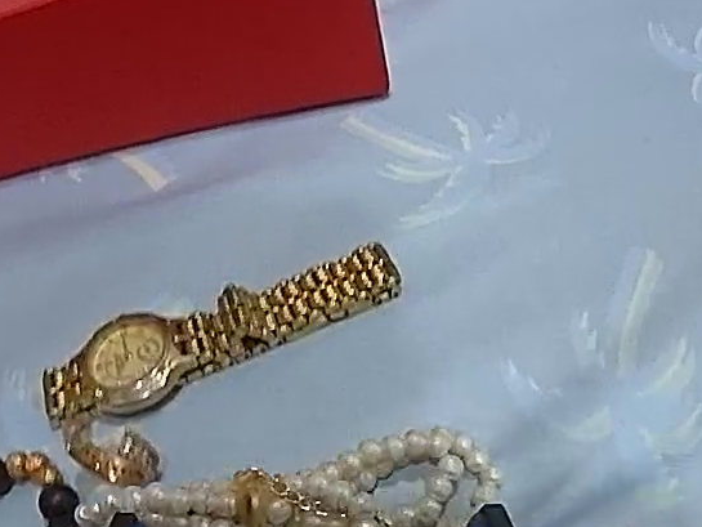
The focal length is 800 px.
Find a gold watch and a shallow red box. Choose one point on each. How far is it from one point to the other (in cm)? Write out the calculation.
Gold watch: at (137, 362), depth ≈ 15.6 cm
Shallow red box: at (65, 3), depth ≈ 16.9 cm
Difference across the image ≈ 8.6 cm
Depth difference = 16.9 - 15.6 = 1.3 cm
Total distance = √(difference across the image² + depth difference²) = √(8.6² + 1.3²) = 8.7 cm
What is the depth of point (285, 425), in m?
0.146
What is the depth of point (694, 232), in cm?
15.2
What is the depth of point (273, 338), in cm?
15.7
